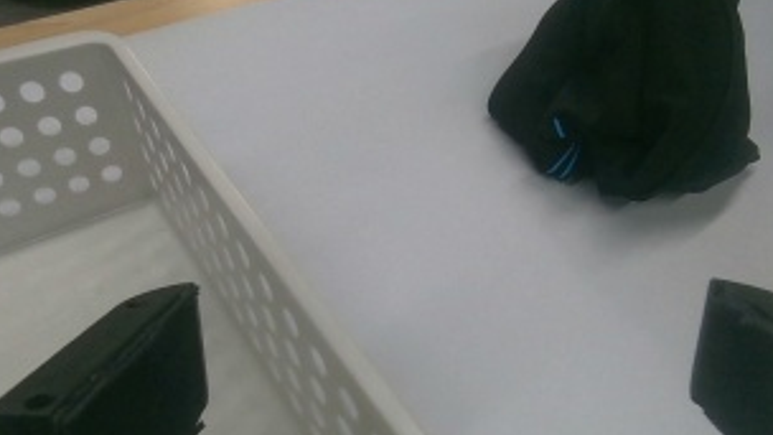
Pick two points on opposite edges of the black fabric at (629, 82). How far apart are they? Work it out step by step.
Real size: about 12.6 cm
Edges: (493, 97), (743, 70)
Size in pixels = sqrt((743 - 493)^2 + (97 - 70)^2) = 251 px
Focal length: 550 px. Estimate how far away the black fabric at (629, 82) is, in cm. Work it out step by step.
Distance from the camera = focal length * real size / size in pixels = 550 * 12.6 / 251 = 27.6 cm
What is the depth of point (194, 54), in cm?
36.6
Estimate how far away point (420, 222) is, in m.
0.28
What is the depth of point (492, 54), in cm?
38.6
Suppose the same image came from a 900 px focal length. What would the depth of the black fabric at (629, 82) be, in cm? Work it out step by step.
Distance from the camera = focal length * real size / size in pixels = 900 * 12.6 / 251 = 45.2 cm
